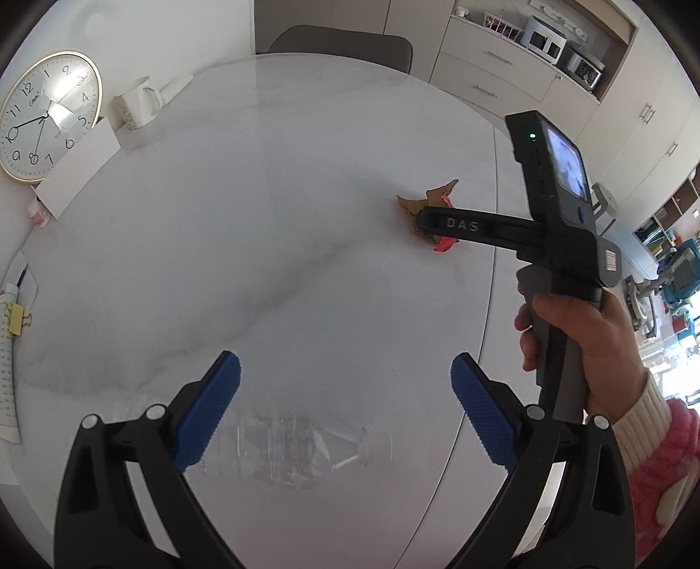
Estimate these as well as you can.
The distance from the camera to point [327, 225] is 29.5 centimeters.
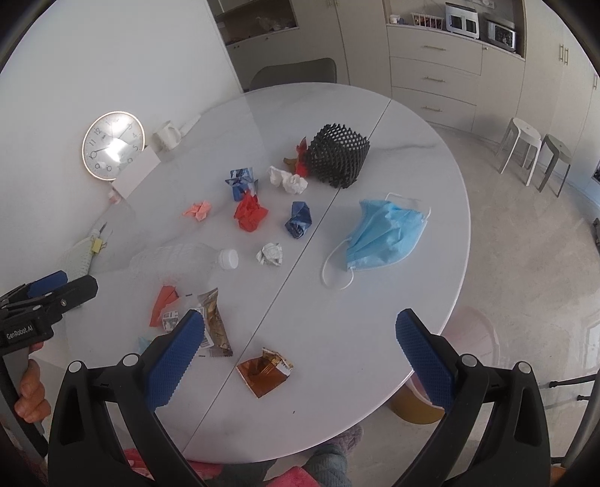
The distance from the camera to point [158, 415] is 24.4 centimeters.
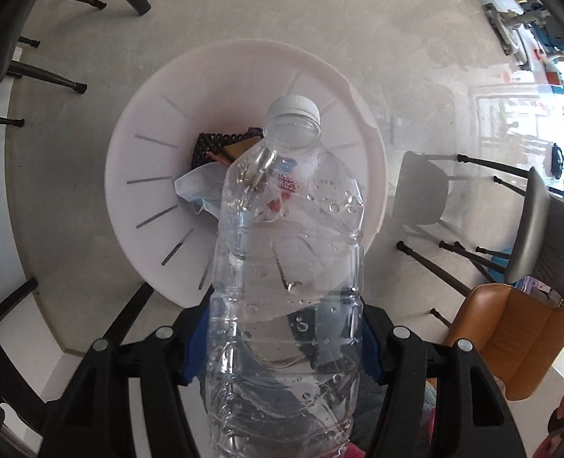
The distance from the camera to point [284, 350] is 8.7 centimeters.
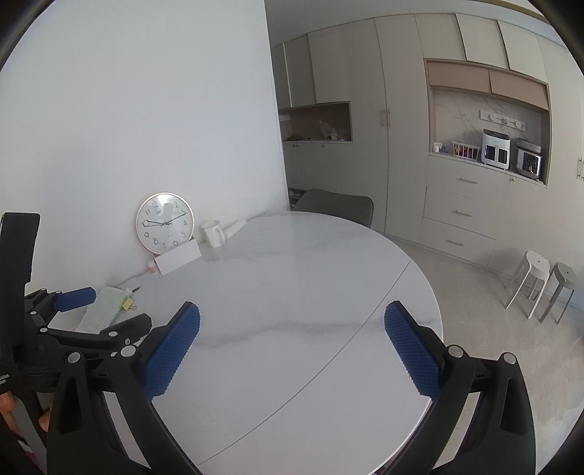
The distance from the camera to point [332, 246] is 85.9 centimeters.
